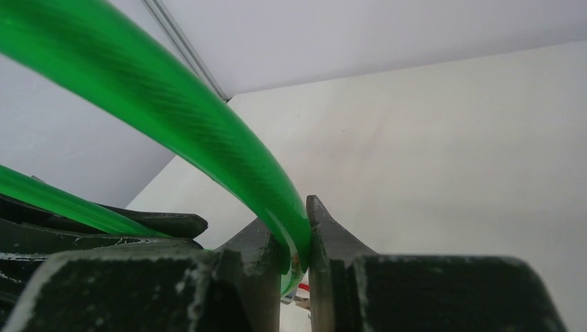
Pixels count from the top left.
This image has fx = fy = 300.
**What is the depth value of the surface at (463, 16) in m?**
0.461 m.

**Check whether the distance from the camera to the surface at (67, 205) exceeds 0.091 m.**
Yes.

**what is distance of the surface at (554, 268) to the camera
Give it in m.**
0.230 m.

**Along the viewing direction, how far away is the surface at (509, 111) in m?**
0.365 m.

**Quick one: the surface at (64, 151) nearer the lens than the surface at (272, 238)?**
No.

